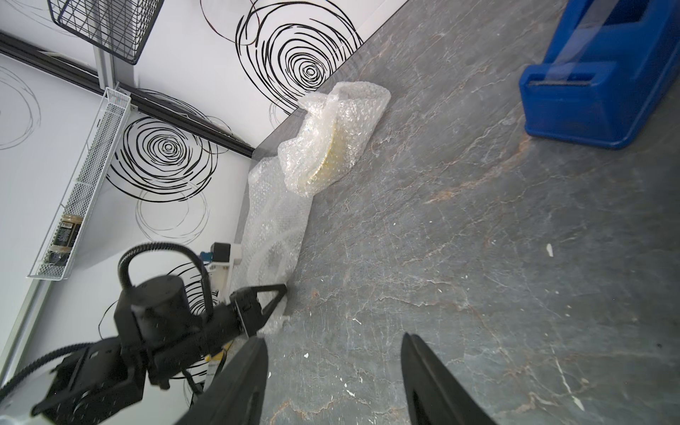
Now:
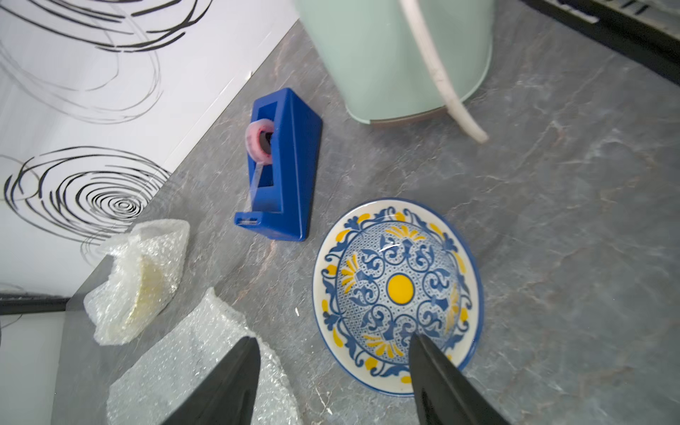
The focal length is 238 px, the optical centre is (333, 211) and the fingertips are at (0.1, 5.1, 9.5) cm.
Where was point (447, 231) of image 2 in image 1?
out of view
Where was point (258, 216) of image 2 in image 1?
[598, 71]
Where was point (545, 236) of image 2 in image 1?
out of view
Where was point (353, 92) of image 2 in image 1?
out of view
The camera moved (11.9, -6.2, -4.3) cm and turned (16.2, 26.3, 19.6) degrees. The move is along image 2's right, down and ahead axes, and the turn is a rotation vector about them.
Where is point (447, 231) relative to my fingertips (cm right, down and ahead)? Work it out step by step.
Match in image 1: out of view, so can't triangulate
Depth by eye: about 15.4 cm
Right of the camera = (x - centre x) * depth / focal length = (447 - 333) * 15.4 / 238 = 7.4 cm
Down from the camera = (y - centre y) * depth / focal length = (231 - 211) * 15.4 / 238 = 1.3 cm
From the fingertips = (right, down, depth) - fingertips = (7.4, 1.3, 15.4) - (0.1, 5.1, 9.5) = (7.3, -3.8, 5.9) cm
Between the fingers? no
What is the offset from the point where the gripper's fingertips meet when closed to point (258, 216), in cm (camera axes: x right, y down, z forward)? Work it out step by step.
Match in image 1: (598, 71)
Lens distortion: small
Corrected for the turn = (598, 71) rotated by (-16.2, -26.3, -19.6) degrees = (385, 135)
Shift in x = 385 - 258 = 127 px
Pixels from centre = 385 - 333 = 52 px
Depth = (focal length * move right - pixels from centre * move ahead) / shift = (238 * 11.9 - 52 * (-4.3)) / 127 = (2832.2 - (-223.6)) / 127 = 3055.8 / 127 = 24.1 cm
Right of the camera = (x - centre x) * depth / focal length = (258 - 333) * 24.1 / 238 = -7.6 cm
Down from the camera = (y - centre y) * depth / focal length = (216 - 211) * 24.1 / 238 = 0.5 cm
From the fingertips = (right, down, depth) - fingertips = (-7.6, 0.5, 24.1) - (0.1, 5.1, 9.5) = (-7.7, -4.6, 14.6) cm
Between the fingers? no
